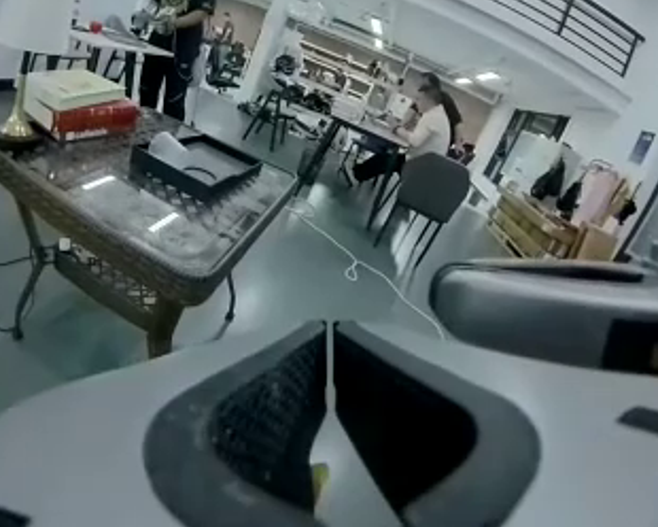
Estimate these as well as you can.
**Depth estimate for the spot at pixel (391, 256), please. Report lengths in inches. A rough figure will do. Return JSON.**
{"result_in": 91}

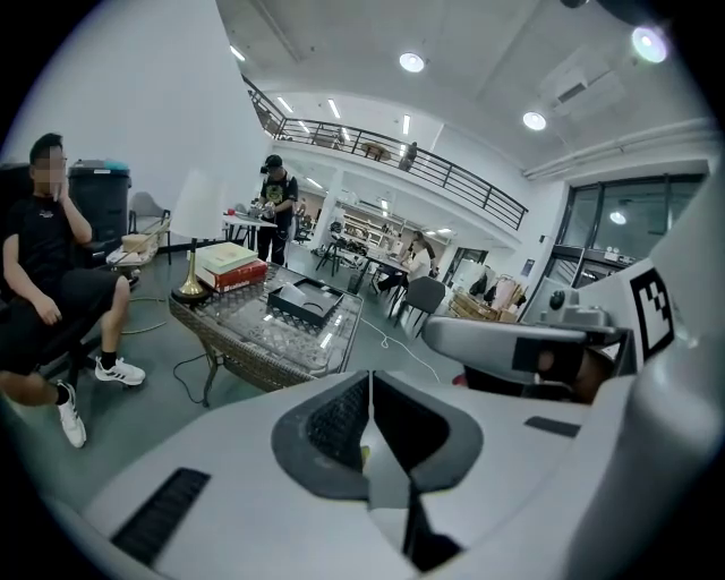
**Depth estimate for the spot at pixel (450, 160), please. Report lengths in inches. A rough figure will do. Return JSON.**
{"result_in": 142}

